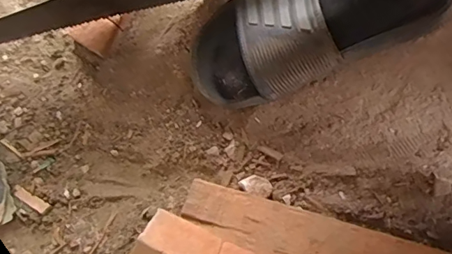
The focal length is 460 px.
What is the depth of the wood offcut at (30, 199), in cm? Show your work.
Endpoints: (14, 187), (49, 209)
Real size: about 4.0 cm
Size in pixels = sqrt((49 - 14)^2 + (209 - 187)^2) = 41 px
Distance = focal length * real size / size in pixels = 460 * 4.0 / 41 = 44.9 cm
